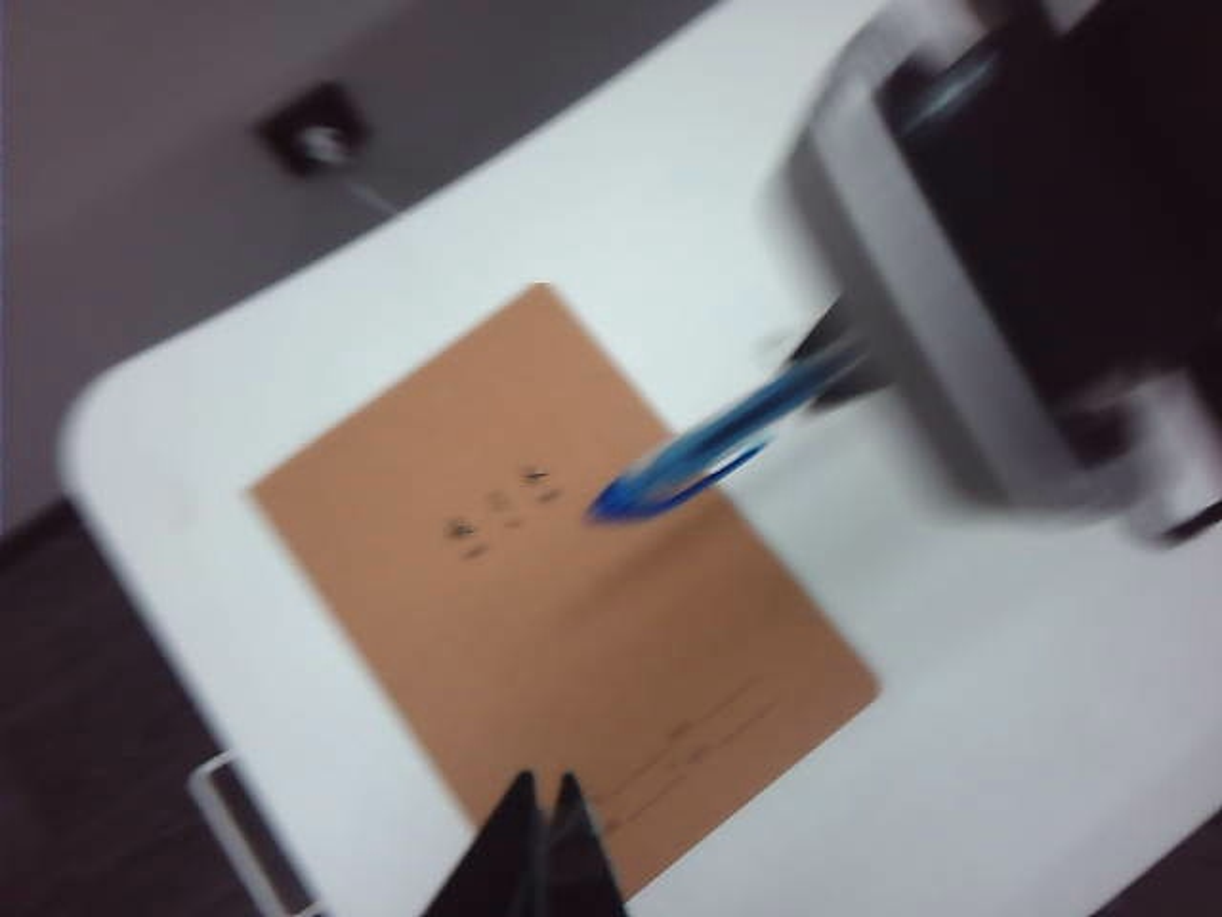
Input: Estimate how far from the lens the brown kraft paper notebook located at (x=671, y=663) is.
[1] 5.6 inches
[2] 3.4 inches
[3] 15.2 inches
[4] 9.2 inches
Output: 3
